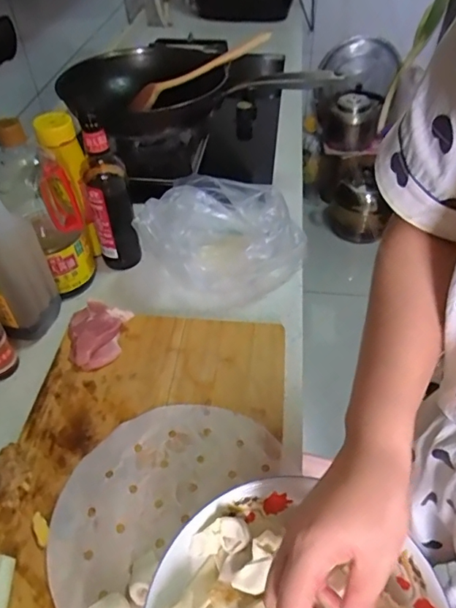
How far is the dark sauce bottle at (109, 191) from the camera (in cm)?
69.0
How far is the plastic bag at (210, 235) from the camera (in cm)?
69.8
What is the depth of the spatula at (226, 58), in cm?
88.2
